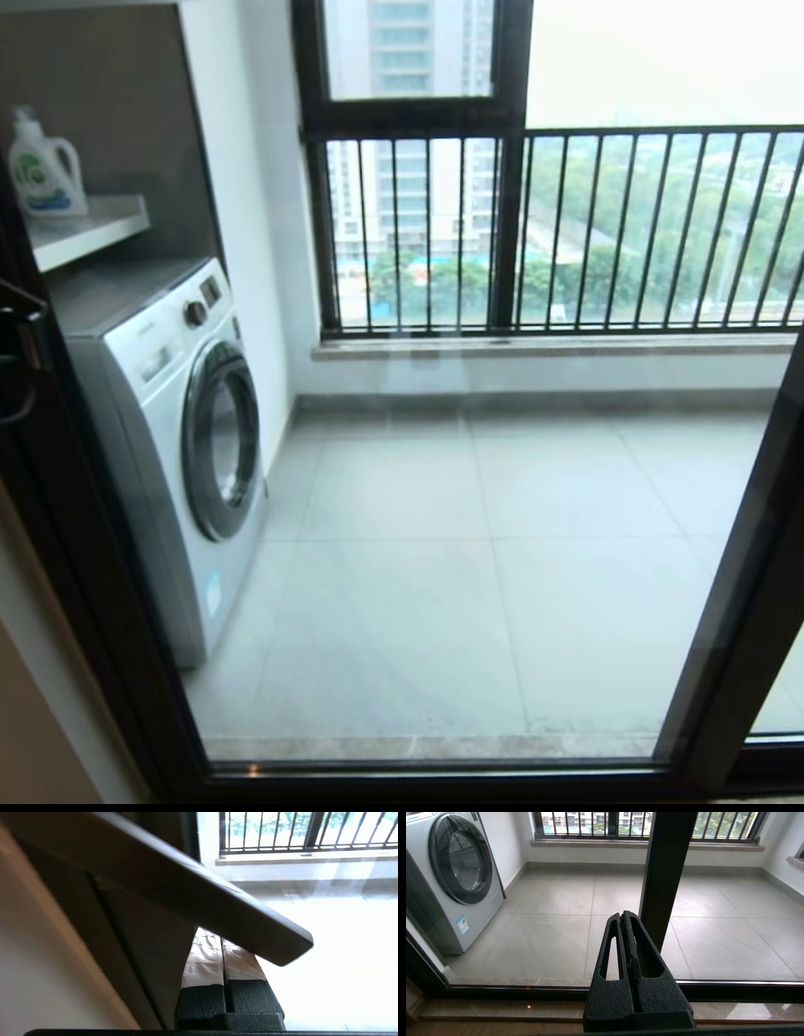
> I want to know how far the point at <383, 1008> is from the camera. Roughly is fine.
1010 mm
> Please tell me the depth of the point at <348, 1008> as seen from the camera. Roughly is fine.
1020 mm
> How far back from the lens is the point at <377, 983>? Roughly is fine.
1103 mm
